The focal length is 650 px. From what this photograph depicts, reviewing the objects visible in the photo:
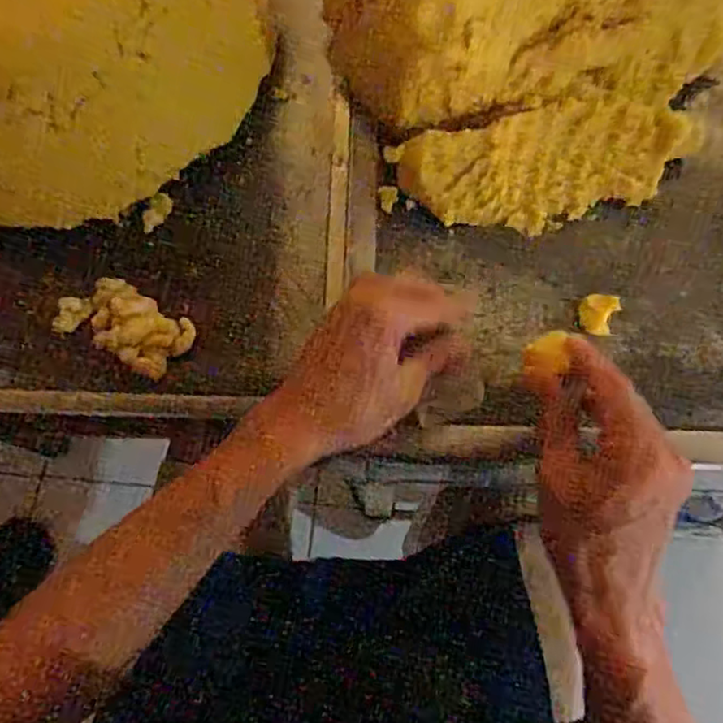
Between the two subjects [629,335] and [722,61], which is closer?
[629,335]

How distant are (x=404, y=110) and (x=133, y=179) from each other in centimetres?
21.2

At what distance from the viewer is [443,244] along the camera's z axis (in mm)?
484

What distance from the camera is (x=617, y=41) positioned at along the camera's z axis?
456 millimetres

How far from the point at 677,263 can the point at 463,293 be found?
0.161 metres

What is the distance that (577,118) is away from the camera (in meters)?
0.480

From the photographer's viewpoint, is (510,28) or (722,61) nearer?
(510,28)

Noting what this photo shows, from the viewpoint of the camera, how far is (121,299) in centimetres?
47.5

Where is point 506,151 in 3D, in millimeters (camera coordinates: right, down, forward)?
(108, -157, 484)

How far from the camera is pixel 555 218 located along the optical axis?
49.2 cm

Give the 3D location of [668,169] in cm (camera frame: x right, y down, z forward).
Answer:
(23.2, -14.5, 49.1)

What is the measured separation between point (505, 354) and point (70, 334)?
313 mm

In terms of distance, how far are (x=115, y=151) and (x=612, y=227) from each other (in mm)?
373

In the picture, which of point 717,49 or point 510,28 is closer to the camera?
point 510,28

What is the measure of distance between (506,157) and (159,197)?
10.71 inches

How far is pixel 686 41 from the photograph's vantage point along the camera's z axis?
48.5 cm

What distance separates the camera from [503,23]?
449 mm

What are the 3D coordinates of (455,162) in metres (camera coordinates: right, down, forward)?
(0.070, -0.148, 0.483)

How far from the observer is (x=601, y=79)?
470 mm

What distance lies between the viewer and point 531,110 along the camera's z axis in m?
0.476

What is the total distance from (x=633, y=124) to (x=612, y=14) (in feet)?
0.258
